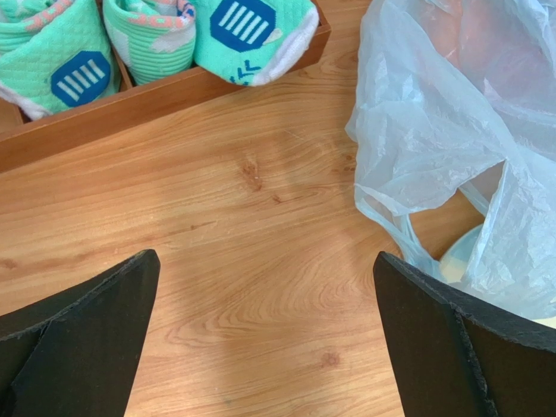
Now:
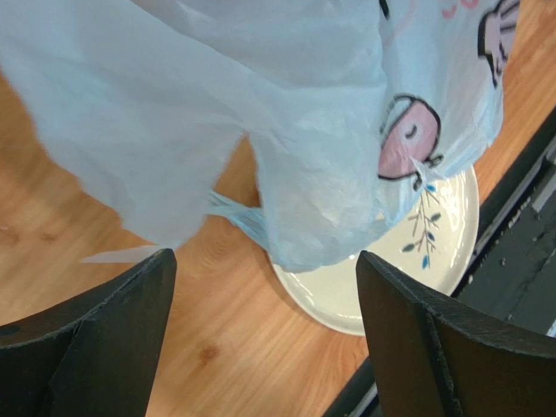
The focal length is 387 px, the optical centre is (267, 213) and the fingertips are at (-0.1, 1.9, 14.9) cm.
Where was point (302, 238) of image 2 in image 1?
[497, 267]
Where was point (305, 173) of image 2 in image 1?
[531, 210]
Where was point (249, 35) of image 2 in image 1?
[521, 116]
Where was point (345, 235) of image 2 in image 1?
[537, 282]
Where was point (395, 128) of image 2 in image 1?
out of view
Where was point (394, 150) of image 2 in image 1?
out of view
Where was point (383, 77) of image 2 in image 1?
out of view
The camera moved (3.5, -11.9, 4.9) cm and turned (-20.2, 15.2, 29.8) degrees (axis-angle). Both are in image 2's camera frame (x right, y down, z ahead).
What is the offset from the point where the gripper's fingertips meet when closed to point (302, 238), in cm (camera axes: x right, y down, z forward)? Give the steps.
Match in image 1: (497, 267)
Lens distortion: small
Without the rotation = (497, 267) rotated by (20.2, -15.2, -29.8) degrees = (349, 45)
Disparity in y = 45 - 238 = -193 px
Pixels from centre = 45 - 213 = -168 px
Depth = (focal length * move down - pixels from centre * move ahead) / disparity = (387 * (-11.9) - (-168) * 4.9) / (-193) = (-4605.3 - (-823.2)) / (-193) = -3782.1 / (-193) = 19.6 cm
Right of the camera = (x - centre x) * depth / focal length = (302 - 267) * 19.6 / 387 = 1.8 cm
Down from the camera = (y - centre y) * depth / focal length = (238 - 213) * 19.6 / 387 = 1.3 cm
Offset = (right, down, depth) - fingertips = (1.8, 1.3, 19.6) - (-0.1, 1.9, 14.9) = (1.9, -0.6, 4.7) cm
Would closing now pinch that exact spot? no
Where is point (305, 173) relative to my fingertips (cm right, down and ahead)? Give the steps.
Match in image 1: (531, 210)
Lens distortion: small
Without the rotation = (531, 210) rotated by (20.2, -15.2, -29.8) degrees = (356, -26)
Disparity in y = -26 - 173 = -199 px
Pixels from centre = -26 - 213 = -239 px
Depth = (focal length * move down - pixels from centre * move ahead) / disparity = (387 * (-11.9) - (-239) * 4.9) / (-199) = (-4605.3 - (-1171.1)) / (-199) = -3434.2 / (-199) = 17.3 cm
Right of the camera = (x - centre x) * depth / focal length = (305 - 267) * 17.3 / 387 = 1.7 cm
Down from the camera = (y - centre y) * depth / focal length = (173 - 213) * 17.3 / 387 = -1.8 cm
Offset = (right, down, depth) - fingertips = (1.7, -1.8, 17.3) - (-0.1, 1.9, 14.9) = (1.8, -3.7, 2.4) cm
Would closing now pinch that exact spot? no
